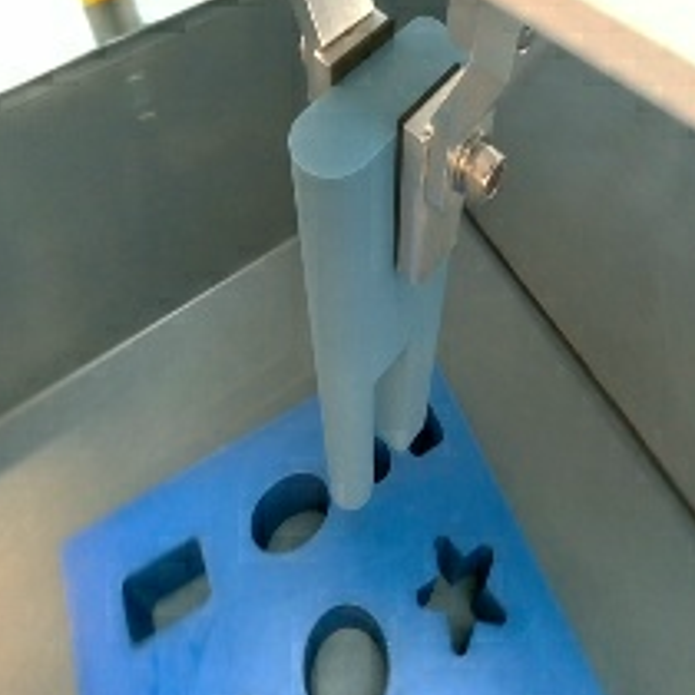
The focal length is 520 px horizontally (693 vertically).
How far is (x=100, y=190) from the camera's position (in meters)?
0.345

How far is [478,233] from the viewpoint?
1.426 feet

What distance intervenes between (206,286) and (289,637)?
22.7 cm

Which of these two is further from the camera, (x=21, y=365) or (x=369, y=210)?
(x=21, y=365)

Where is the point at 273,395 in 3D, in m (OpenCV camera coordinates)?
(-0.054, 0.026, 0.378)

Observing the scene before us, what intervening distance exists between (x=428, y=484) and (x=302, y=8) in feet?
0.725

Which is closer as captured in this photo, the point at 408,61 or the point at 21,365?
the point at 408,61

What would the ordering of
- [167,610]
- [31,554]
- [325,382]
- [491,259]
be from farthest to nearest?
1. [491,259]
2. [31,554]
3. [167,610]
4. [325,382]

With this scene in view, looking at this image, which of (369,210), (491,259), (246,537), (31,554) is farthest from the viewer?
(491,259)

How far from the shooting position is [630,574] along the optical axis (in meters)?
0.320

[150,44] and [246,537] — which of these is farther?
[150,44]

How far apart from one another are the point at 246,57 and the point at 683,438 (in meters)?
0.351

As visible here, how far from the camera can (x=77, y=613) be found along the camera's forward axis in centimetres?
27.3

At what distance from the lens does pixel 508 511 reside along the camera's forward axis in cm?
28.7

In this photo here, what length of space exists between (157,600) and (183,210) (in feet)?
0.659

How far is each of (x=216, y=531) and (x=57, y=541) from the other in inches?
5.02

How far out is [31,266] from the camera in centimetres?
34.2

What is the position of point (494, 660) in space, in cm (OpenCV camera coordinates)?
(7.3, 11.7, 25.8)

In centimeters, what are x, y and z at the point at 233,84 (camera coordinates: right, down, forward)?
(-8.0, -13.8, 35.8)

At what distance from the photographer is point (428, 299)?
0.176 meters

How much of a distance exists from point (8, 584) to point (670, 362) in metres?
0.438

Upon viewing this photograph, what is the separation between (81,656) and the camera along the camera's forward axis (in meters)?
0.265

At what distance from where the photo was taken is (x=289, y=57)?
0.370 meters
